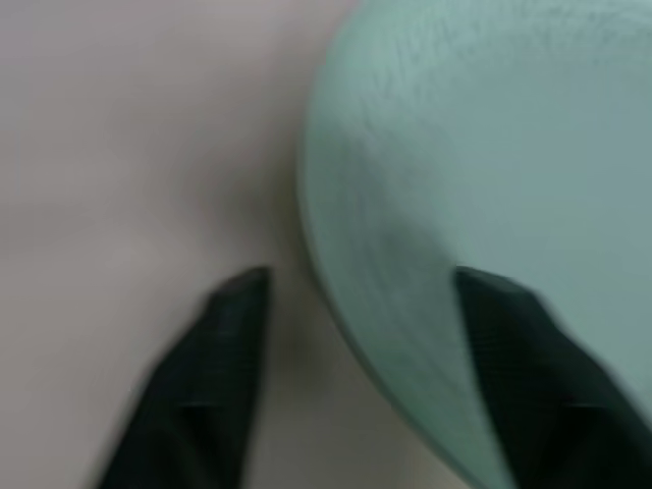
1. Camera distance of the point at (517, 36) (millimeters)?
The point at (517, 36) sits about 154 mm away.
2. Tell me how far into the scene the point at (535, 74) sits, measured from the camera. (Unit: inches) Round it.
I'd say 6 in.
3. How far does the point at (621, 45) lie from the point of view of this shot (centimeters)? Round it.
16 cm from the camera.
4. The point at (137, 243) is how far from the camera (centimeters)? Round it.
10 cm or so.
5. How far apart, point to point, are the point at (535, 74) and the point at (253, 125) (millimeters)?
~113 mm
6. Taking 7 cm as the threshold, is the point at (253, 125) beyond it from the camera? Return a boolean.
true
